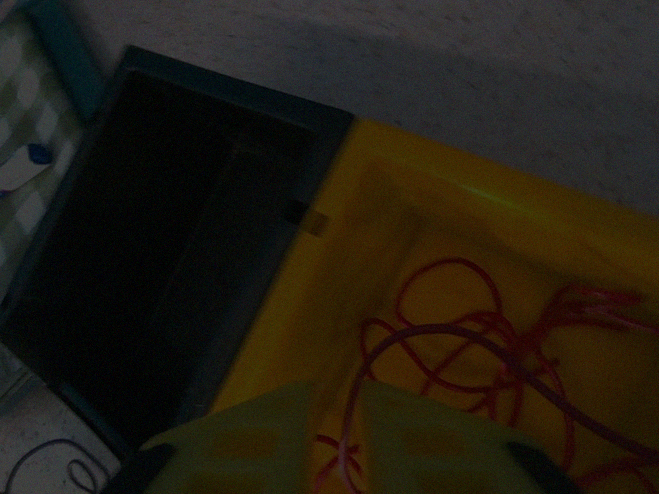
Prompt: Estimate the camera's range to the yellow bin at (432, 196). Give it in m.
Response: roughly 0.122 m

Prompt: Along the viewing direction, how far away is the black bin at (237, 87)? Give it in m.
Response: roughly 0.143 m

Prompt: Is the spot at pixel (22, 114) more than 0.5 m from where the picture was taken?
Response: no

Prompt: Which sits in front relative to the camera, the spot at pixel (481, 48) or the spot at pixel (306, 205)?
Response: the spot at pixel (306, 205)

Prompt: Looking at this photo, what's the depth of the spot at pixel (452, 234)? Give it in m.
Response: roughly 0.173 m

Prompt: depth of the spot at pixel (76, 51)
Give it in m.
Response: roughly 0.314 m

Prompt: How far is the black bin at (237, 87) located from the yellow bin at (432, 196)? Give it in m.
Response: roughly 0.079 m

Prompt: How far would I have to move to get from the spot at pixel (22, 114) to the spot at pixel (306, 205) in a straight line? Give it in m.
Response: roughly 0.334 m

